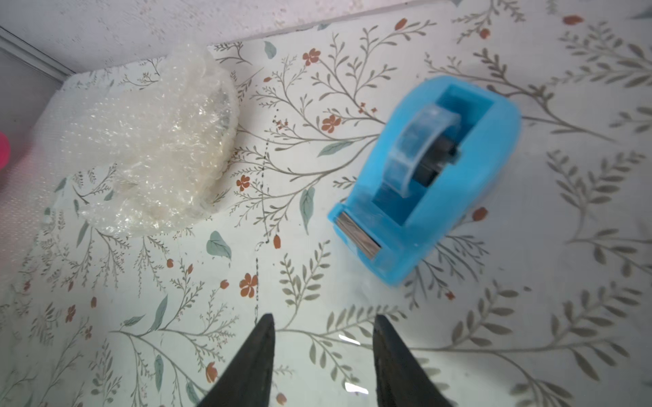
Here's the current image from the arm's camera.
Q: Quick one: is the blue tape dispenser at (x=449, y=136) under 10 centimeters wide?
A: yep
